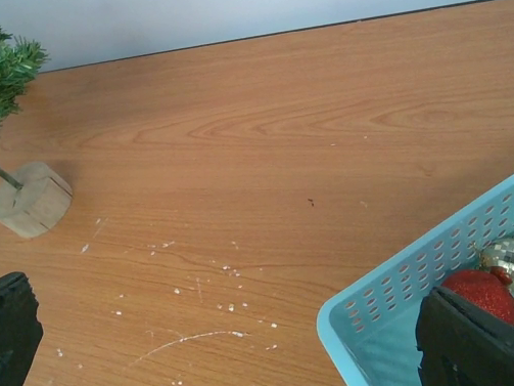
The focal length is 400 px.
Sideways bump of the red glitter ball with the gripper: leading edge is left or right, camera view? right
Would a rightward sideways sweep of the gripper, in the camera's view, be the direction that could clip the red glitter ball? yes
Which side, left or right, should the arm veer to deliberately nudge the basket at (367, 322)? right
